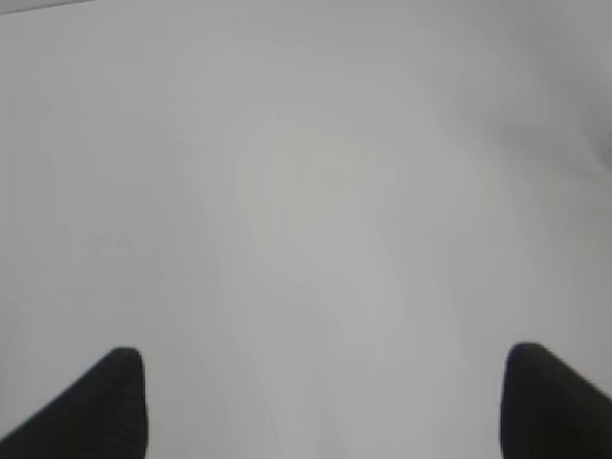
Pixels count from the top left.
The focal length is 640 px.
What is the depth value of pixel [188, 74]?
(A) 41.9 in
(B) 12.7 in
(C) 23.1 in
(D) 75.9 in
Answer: (C) 23.1 in
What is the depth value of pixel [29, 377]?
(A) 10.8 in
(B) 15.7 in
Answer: (B) 15.7 in
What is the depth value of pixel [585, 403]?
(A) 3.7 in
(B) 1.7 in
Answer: (A) 3.7 in
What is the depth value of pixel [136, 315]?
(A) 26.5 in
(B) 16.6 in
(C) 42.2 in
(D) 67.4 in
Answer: (B) 16.6 in
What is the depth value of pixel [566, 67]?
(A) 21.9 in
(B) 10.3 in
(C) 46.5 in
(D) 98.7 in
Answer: (A) 21.9 in
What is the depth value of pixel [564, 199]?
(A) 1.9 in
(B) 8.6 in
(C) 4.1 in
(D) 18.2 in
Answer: (D) 18.2 in
